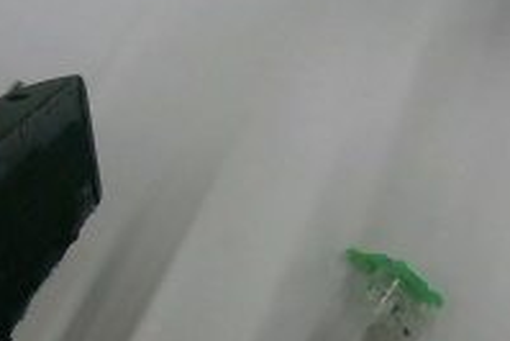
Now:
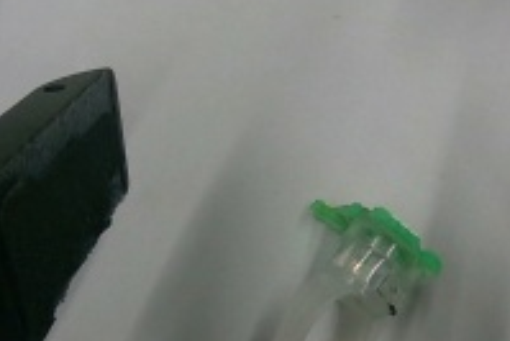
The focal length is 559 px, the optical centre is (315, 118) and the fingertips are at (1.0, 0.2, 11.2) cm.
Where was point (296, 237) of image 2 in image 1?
[335, 273]
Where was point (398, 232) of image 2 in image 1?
[411, 277]
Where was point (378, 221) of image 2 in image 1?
[397, 269]
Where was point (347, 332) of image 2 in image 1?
out of view
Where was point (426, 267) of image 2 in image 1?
[431, 303]
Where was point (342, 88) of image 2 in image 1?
[369, 156]
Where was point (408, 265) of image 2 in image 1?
[418, 301]
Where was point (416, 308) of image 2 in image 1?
[423, 331]
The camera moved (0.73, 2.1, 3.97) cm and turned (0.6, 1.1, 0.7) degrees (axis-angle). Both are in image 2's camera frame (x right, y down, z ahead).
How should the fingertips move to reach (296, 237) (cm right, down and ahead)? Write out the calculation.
Same point in image 1: (335, 273)
Lens distortion: small
Without the rotation = (335, 273) rotated by (-0.6, -1.1, -0.7) degrees = (326, 279)
Parallax in y = 279 - 237 = 42 px
Pixels from centre = 279 - 118 = 161 px
Depth = (focal length * move down - pixels from centre * move ahead) / parallax = (559 * 2.1 - 161 * 3.97) / 42 = (1173.9 - 639.17) / 42 = 534.73 / 42 = 12.7 cm
Right of the camera = (x - centre x) * depth / focal length = (296 - 315) * 12.7 / 559 = -0.4 cm
Down from the camera = (y - centre y) * depth / focal length = (237 - 118) * 12.7 / 559 = 2.7 cm
Offset = (right, down, depth) - fingertips = (-0.4, 2.7, 12.7) - (1.0, 0.2, 11.2) = (-1.4, 2.5, 1.5) cm
Between the fingers? no
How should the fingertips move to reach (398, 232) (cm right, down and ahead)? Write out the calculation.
Same point in image 1: (411, 277)
Lens distortion: small
Without the rotation = (411, 277) rotated by (-0.6, -1.1, -0.7) degrees = (402, 282)
Parallax in y = 282 - 232 = 50 px
Pixels from centre = 282 - 118 = 164 px
Depth = (focal length * move down - pixels from centre * move ahead) / parallax = (559 * 2.1 - 164 * 3.97) / 50 = (1173.9 - 651.08) / 50 = 522.82 / 50 = 10.5 cm
Right of the camera = (x - centre x) * depth / focal length = (398 - 315) * 10.5 / 559 = 1.6 cm
Down from the camera = (y - centre y) * depth / focal length = (232 - 118) * 10.5 / 559 = 2.1 cm
Offset = (right, down, depth) - fingertips = (1.6, 2.1, 10.5) - (1.0, 0.2, 11.2) = (0.6, 1.9, -0.7) cm
Between the fingers? maybe
